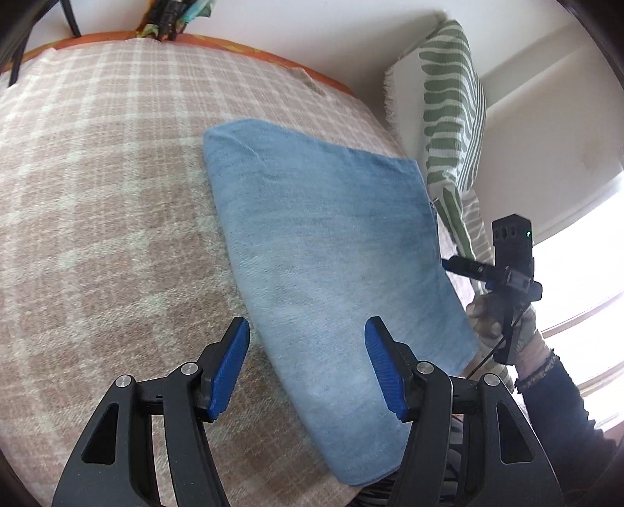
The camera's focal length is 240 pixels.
* **the green-striped white cloth @ (x=449, y=113) camera distance:** 424 mm
